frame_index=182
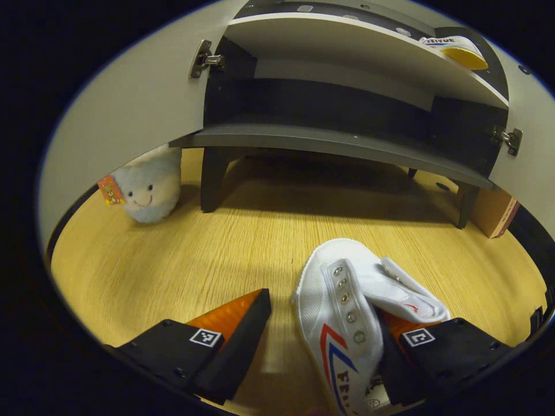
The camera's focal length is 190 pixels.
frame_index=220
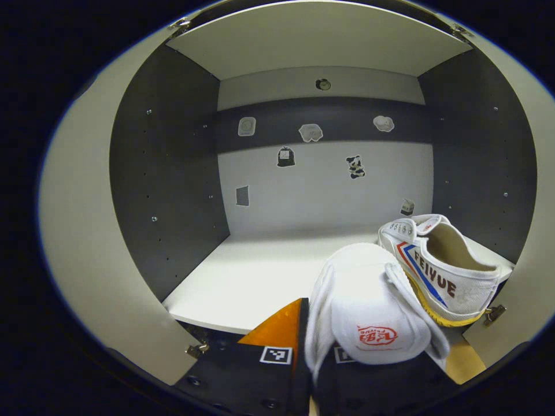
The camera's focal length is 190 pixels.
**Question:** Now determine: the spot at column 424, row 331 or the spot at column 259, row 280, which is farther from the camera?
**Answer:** the spot at column 259, row 280

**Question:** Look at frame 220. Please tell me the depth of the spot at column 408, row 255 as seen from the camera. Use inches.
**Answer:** 6.2 inches

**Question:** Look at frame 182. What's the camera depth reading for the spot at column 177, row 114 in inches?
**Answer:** 5.5 inches

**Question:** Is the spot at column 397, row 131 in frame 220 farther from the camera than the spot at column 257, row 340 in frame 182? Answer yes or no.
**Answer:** yes

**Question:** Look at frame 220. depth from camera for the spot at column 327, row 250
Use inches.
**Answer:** 12.2 inches

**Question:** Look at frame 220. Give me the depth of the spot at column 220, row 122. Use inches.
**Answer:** 15.0 inches

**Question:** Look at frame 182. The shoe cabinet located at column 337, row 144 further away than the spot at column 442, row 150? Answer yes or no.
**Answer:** no

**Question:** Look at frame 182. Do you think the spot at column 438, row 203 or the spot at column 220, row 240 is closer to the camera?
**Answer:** the spot at column 220, row 240

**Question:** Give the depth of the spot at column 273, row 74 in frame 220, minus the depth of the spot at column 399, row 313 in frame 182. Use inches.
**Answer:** 9.7 inches

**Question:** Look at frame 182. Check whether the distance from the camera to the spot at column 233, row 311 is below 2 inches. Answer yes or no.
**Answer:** no

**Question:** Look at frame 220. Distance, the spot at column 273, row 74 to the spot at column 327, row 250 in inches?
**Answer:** 17.7 inches

